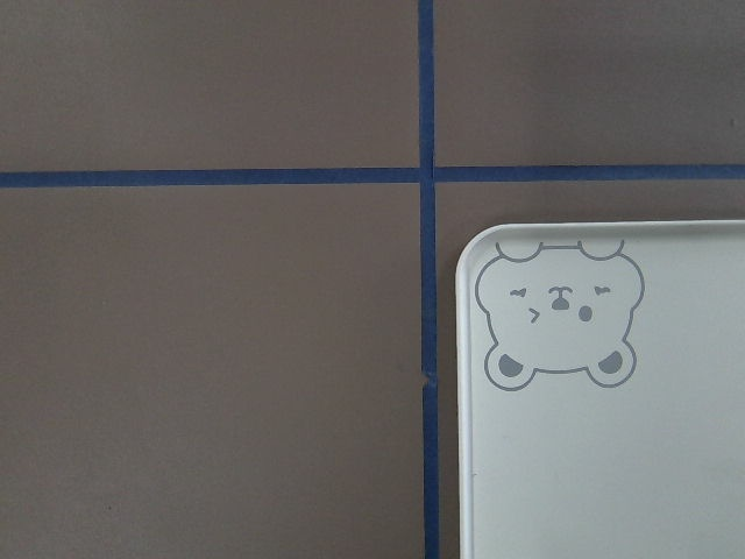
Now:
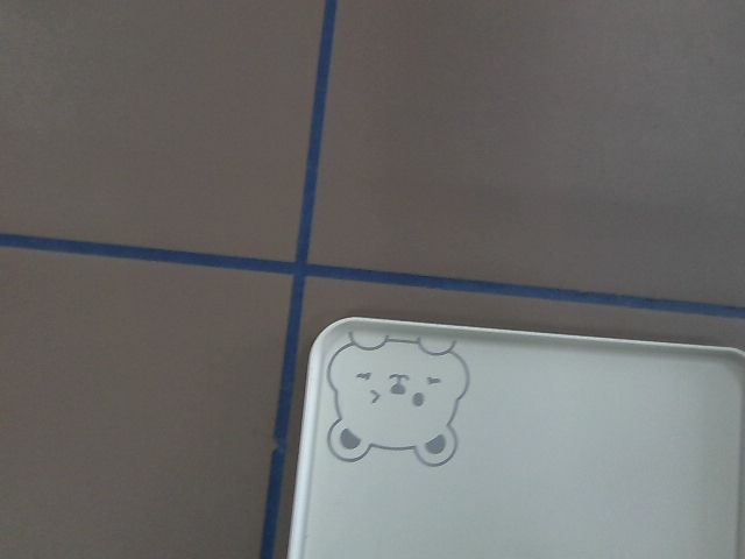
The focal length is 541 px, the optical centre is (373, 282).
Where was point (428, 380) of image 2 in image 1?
[596, 290]
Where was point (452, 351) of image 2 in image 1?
[621, 253]
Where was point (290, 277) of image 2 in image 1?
[416, 186]
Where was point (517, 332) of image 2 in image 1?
[702, 220]
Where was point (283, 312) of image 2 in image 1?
[415, 229]
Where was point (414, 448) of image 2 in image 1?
[586, 370]
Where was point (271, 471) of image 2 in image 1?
[425, 409]
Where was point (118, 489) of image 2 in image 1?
[260, 444]
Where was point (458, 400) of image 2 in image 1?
[632, 309]
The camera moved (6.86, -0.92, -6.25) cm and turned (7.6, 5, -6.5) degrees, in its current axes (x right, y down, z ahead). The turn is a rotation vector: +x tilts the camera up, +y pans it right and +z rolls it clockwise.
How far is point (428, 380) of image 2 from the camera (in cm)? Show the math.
Same point in image 1: (596, 290)
Lens distortion: small
With the camera's turn undone = (596, 290) rotated by (-7.6, -5, 6.5) degrees = (539, 383)
Shift in x = 539 - 428 = 111 px
Pixels from centre = 539 - 373 = 166 px
Depth = (focal length · move right - pixels from centre · move ahead) / shift = (541 · 6.86 - 166 · (-6.25)) / 111 = (3711.26 - (-1037.5)) / 111 = 4748.76 / 111 = 42.8 cm
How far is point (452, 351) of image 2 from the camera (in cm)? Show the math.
Same point in image 1: (621, 253)
Lens distortion: small
With the camera's turn undone = (621, 253) rotated by (-7.6, -5, 6.5) degrees = (565, 349)
Shift in x = 565 - 452 = 113 px
Pixels from centre = 565 - 373 = 192 px
Depth = (focal length · move right - pixels from centre · move ahead) / shift = (541 · 6.86 - 192 · (-6.25)) / 113 = (3711.26 - (-1200)) / 113 = 4911.26 / 113 = 43.5 cm
